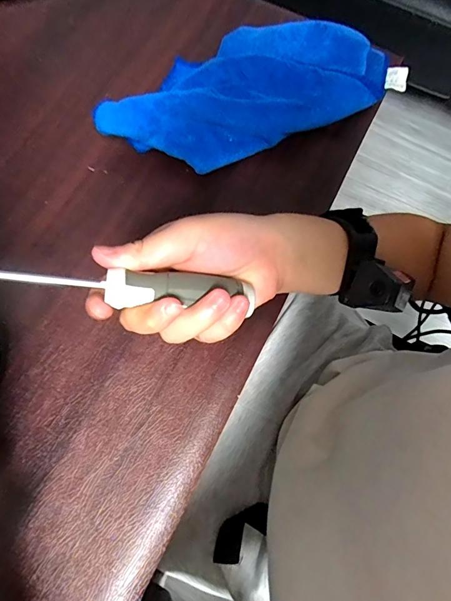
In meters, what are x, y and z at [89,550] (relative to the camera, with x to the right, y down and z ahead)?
(-0.102, 0.188, 0.288)

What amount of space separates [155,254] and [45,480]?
0.706ft

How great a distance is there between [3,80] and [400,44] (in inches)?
45.17

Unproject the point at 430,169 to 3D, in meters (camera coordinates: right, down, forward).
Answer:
(0.716, -0.457, 1.335)

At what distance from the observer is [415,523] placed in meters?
0.232

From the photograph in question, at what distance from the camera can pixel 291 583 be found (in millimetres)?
305

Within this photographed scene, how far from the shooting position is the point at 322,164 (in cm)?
41.1

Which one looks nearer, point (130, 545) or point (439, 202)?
point (130, 545)

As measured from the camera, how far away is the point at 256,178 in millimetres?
398

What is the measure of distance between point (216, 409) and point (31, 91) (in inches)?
15.64

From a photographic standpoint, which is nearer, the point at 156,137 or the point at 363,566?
the point at 363,566

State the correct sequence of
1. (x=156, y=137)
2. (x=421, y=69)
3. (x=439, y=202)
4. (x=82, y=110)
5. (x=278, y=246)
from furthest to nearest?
(x=439, y=202) → (x=421, y=69) → (x=82, y=110) → (x=156, y=137) → (x=278, y=246)

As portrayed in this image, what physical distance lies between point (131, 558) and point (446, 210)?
54.83 inches

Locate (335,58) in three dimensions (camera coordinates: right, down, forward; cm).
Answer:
(11.7, -25.7, 40.6)

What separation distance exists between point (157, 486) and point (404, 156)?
1.413 m

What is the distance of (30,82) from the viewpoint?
427mm

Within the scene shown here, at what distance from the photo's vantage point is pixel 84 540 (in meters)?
0.290

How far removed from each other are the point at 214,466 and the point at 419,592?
12.40 inches

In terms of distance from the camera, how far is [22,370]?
1.078 ft

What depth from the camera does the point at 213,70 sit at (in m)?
0.396

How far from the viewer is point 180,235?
8.56 inches

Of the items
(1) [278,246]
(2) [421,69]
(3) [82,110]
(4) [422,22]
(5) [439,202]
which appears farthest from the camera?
(5) [439,202]

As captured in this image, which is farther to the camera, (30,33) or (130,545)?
(30,33)
